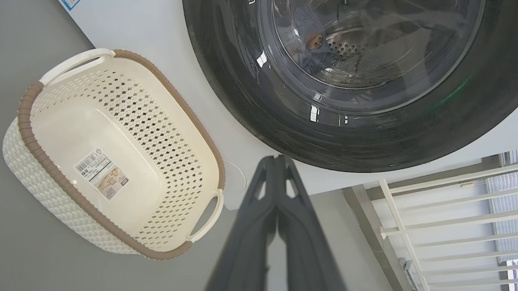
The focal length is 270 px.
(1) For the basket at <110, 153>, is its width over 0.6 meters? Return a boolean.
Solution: false
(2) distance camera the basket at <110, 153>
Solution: The depth is 45.3 centimeters.
